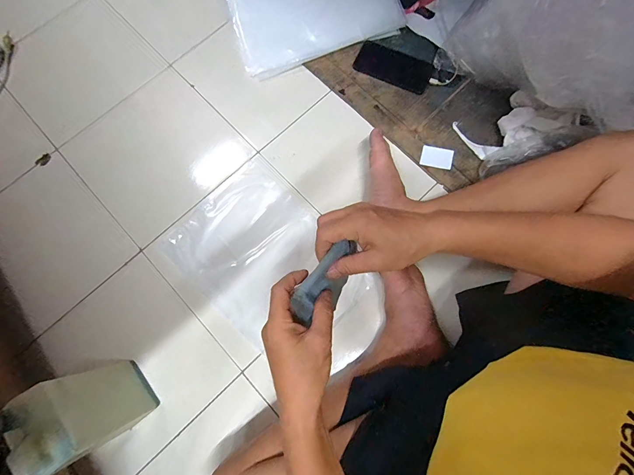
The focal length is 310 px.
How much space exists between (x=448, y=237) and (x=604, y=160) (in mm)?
289

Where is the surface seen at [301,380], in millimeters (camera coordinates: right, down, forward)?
(-14, 133, 291)

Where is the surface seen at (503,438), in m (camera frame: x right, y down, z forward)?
(0.175, 0.189, 0.294)

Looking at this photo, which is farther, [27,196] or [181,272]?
[27,196]

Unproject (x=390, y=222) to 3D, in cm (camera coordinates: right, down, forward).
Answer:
(7.3, -1.5, 31.4)

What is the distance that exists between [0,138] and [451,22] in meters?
1.048

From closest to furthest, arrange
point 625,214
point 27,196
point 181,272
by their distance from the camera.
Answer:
point 625,214 < point 181,272 < point 27,196

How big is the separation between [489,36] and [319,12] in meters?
0.385

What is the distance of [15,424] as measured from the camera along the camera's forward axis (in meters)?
0.356

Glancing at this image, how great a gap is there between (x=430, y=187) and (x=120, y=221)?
0.628 m

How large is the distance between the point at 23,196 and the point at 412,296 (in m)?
0.795

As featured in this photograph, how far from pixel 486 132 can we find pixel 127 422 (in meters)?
0.790

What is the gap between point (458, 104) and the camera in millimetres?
640

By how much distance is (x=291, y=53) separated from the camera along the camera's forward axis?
0.702 m

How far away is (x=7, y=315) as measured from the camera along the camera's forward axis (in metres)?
0.532

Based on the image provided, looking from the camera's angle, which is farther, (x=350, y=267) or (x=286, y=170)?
(x=286, y=170)

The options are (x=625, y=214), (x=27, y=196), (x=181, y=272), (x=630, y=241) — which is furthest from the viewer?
(x=27, y=196)

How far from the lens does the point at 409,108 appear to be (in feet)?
2.183

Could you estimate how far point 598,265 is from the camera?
0.987 feet

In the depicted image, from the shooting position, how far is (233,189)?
24.83 inches

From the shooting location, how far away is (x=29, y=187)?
655 mm

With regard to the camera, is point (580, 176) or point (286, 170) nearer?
point (580, 176)

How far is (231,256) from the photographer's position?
0.602m
